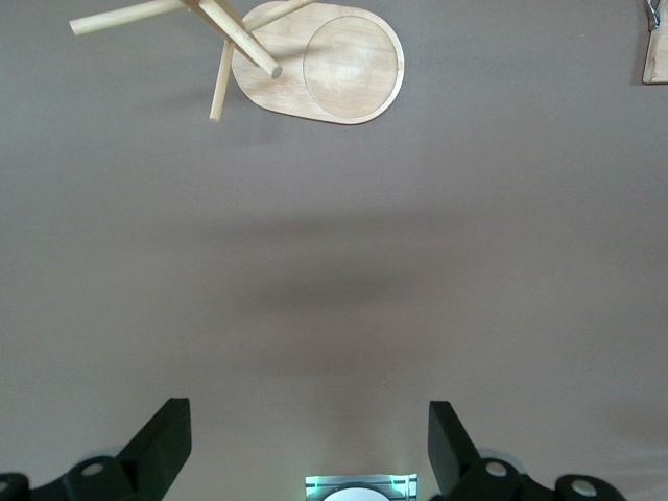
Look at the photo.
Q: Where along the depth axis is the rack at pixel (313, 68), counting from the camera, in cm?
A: The depth is 50.7 centimetres.
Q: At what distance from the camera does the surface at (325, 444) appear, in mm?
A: Around 678 millimetres.
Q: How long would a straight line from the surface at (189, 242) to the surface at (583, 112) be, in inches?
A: Around 22.3 inches, point to point.
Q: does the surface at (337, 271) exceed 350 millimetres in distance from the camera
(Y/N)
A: Y
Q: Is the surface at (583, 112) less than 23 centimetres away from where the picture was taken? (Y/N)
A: N
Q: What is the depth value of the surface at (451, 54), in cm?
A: About 51.1 centimetres.
